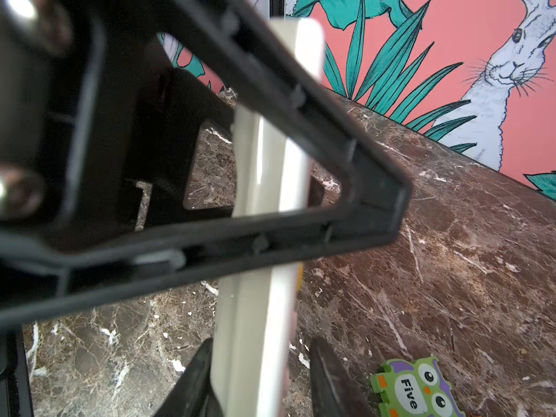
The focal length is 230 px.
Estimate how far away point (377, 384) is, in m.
0.231
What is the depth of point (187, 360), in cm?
26.3
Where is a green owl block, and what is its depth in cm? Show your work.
Pixel: (411, 387)
Endpoints: (371, 386), (451, 386)
Size in pixels = 451 - 371 = 80 px
True size ≈ 7.4 cm
Depth = focal length * true size / size in pixels = 230 * 7.4 / 80 = 21.3 cm
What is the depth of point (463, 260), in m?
0.322
